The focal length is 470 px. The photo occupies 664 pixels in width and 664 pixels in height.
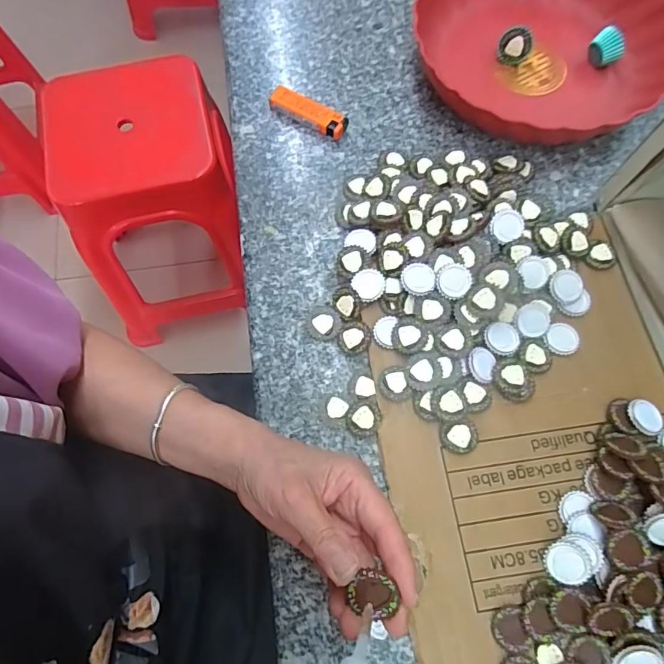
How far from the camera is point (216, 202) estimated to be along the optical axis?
0.817 m

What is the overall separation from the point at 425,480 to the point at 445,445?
0.097ft

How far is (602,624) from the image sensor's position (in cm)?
29.7

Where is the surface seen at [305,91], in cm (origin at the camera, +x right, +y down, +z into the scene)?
(-2.8, -24.3, 49.1)

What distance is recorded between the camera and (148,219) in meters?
0.813

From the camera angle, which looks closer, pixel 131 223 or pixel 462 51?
pixel 462 51

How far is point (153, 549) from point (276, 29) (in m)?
0.527

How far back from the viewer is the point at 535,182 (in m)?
0.447

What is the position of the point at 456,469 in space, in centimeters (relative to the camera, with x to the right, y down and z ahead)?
(9.2, 10.3, 34.5)

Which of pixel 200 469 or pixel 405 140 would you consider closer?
pixel 200 469

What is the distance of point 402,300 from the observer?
38.1cm

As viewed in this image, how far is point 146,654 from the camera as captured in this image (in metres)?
0.313

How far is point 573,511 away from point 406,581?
0.161m

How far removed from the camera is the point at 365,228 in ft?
1.346

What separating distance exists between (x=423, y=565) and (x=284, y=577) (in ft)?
0.325

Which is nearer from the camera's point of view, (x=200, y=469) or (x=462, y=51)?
(x=200, y=469)

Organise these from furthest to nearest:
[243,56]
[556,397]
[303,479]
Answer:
[243,56] > [556,397] > [303,479]

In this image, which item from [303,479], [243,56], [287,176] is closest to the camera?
[303,479]

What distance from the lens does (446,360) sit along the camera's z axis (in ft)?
1.193

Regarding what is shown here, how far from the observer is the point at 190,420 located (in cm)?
31.9

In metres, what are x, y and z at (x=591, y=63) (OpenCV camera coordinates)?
(0.258, -0.266, 0.495)

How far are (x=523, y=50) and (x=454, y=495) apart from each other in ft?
1.416

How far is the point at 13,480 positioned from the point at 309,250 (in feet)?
0.940
